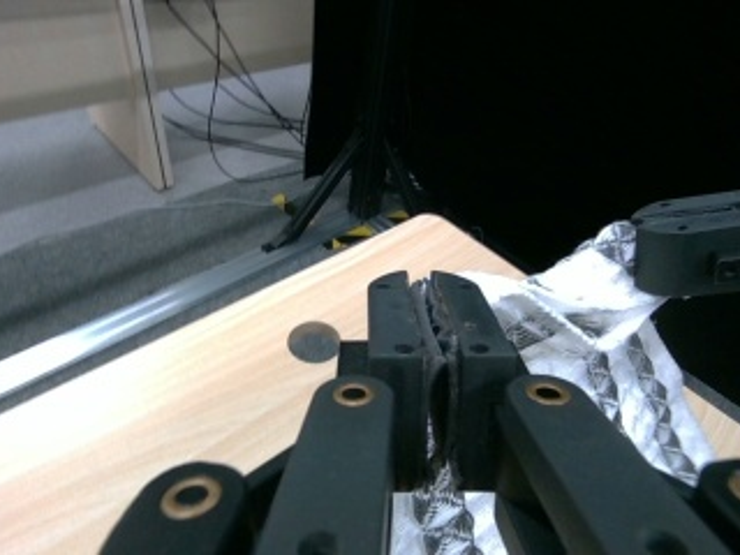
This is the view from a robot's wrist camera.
The camera is separated from the black stand at (357, 139) by 1.4 meters.
From where the picture was taken, the surface at (132, 304) is about 1.3 meters away.
When the surface at (313, 246) and the cloth at (583, 336) are compared by camera distance, the farther is the surface at (313, 246).
Of the surface at (447, 225) and the surface at (373, 202), the one farther from the camera is the surface at (373, 202).
From the viewpoint of this photo, the surface at (28, 204) is 1.5 meters away.
Between the surface at (137, 417) and the surface at (378, 193), the lens is nearest to the surface at (137, 417).
The distance separating the surface at (313, 246) and the black stand at (357, 139) is roughly 0.3 meters.
The actual distance between the cloth at (583, 336) and the surface at (373, 202) is close to 1.5 meters.
